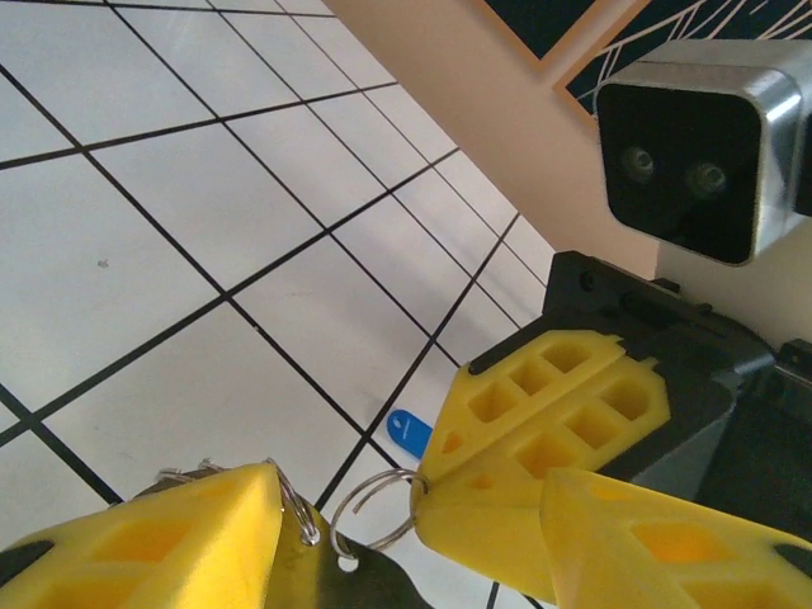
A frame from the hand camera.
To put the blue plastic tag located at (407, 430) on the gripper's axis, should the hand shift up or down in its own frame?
down
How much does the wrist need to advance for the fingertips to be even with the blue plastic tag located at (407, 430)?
roughly 5.7 inches
